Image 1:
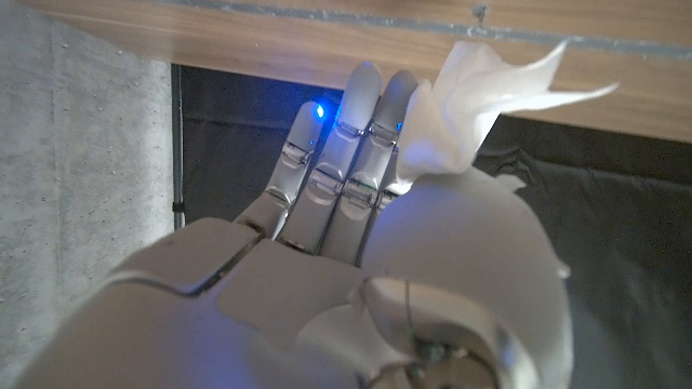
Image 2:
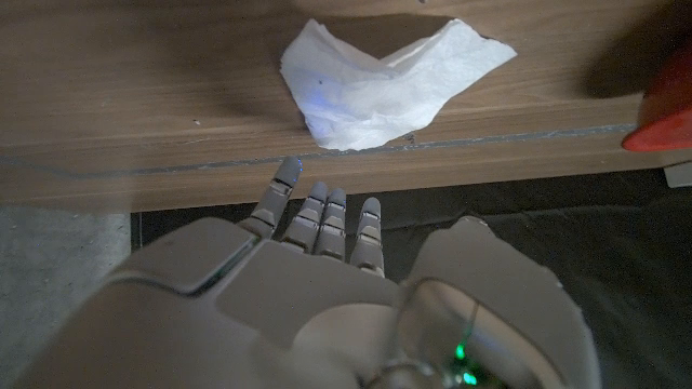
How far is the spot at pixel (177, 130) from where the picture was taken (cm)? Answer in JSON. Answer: {"value_cm": 21.6}
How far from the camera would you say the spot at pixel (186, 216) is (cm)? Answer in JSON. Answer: {"value_cm": 55.6}
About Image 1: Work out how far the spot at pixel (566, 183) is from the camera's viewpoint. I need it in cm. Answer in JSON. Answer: {"value_cm": 44.9}
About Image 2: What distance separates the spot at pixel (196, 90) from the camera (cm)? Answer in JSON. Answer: {"value_cm": 16.5}
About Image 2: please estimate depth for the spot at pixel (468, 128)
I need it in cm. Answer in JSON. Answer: {"value_cm": 26.2}
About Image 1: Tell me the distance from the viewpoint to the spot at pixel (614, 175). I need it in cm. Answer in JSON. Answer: {"value_cm": 43.2}
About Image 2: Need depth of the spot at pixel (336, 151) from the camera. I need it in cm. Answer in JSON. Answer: {"value_cm": 29.3}
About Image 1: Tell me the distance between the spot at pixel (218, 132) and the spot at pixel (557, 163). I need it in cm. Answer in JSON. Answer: {"value_cm": 74.7}
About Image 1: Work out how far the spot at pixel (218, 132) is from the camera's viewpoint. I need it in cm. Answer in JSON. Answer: {"value_cm": 61.3}
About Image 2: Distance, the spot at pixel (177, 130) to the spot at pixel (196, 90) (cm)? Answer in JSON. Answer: {"value_cm": 7.2}
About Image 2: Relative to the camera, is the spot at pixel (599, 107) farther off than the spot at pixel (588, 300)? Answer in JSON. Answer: {"value": false}
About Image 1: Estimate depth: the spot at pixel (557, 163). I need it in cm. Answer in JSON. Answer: {"value_cm": 44.9}
